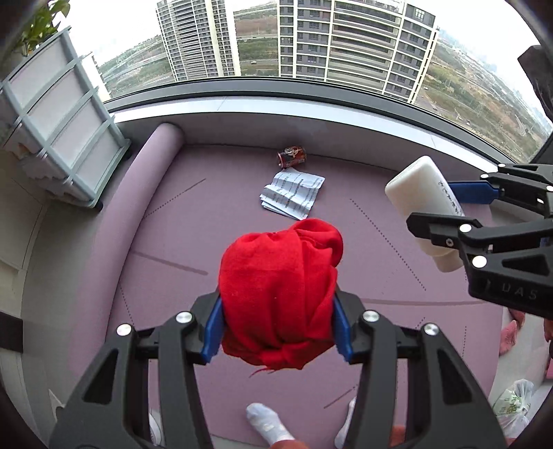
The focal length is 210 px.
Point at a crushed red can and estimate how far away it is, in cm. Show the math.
Pixel: (292, 156)
Opposite edges: (278, 159), (306, 153)
Size in the image = sqrt((306 - 278)**2 + (159 - 153)**2) = 29 px
Actual size ~ 9.7 cm
Distance = focal length * actual size / size in the image = 210 * 9.7 / 29 = 70.2 cm
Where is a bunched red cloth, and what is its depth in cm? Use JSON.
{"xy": [280, 294], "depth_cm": 8.8}
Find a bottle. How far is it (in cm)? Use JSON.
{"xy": [425, 208], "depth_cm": 11.7}
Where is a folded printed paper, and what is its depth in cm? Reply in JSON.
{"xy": [294, 195], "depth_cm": 65.8}
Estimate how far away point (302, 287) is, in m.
0.087
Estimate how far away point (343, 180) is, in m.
0.704
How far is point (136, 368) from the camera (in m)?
0.050
